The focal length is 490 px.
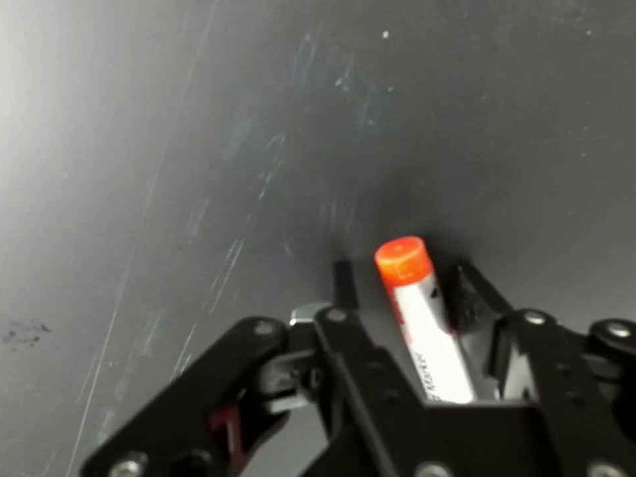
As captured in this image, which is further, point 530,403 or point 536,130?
point 536,130

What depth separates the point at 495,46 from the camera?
0.463ft

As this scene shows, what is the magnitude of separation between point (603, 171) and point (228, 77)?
0.121 m

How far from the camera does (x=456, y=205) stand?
16.0 centimetres

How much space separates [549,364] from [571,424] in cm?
2.0

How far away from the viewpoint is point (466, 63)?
143mm

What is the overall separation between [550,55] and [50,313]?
0.192m

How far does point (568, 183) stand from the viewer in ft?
0.512

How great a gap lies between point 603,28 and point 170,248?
0.494 ft

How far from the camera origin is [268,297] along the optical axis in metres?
0.176

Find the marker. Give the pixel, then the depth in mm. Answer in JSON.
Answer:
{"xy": [423, 325], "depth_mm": 161}

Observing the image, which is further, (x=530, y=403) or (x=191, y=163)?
(x=191, y=163)

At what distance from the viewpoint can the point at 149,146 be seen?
0.156 m

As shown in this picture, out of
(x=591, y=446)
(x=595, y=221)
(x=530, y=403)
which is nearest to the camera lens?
(x=591, y=446)

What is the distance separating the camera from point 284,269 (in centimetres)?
17.2

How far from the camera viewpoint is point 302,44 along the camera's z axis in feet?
0.469

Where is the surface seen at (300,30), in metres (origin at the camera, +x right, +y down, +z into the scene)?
(-0.005, -0.061, 0.141)

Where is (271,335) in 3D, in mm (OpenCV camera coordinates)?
(-11, 23, 116)
